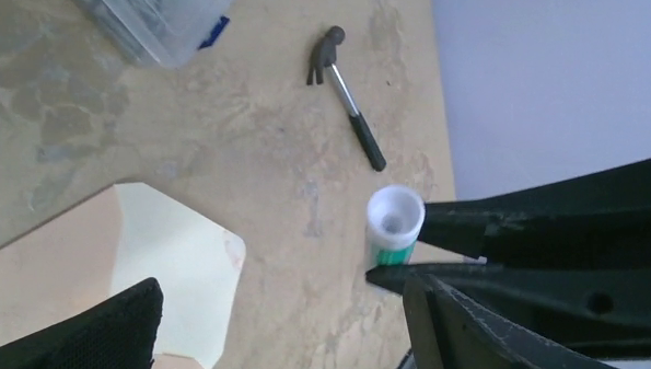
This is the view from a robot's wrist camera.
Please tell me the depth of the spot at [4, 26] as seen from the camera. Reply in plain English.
Depth: 23.8 centimetres.
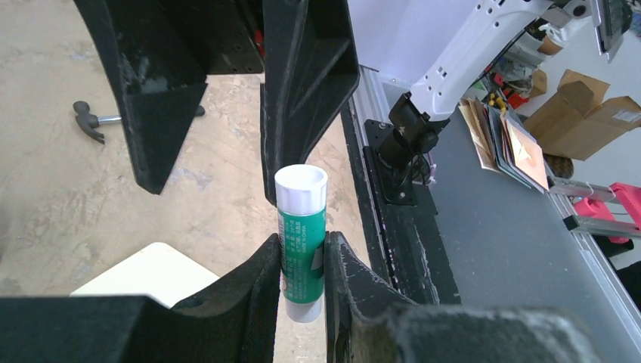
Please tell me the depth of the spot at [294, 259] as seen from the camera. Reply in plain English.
Depth: 13.5 centimetres.
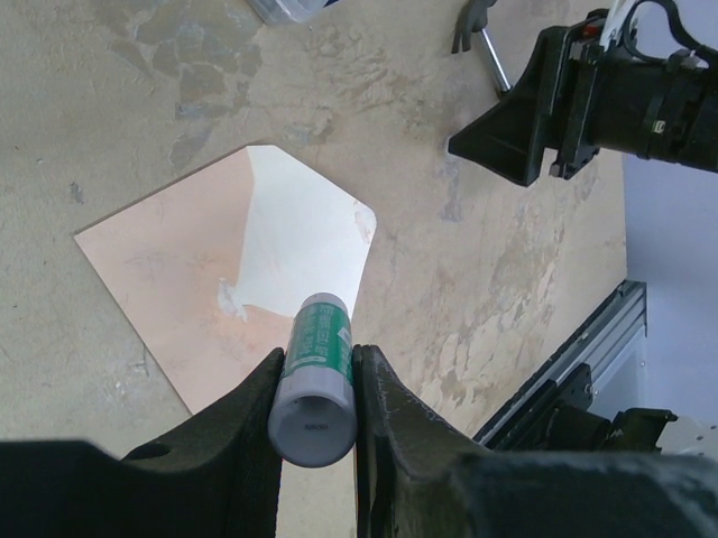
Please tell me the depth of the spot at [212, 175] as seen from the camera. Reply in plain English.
Depth: 29.0 centimetres.
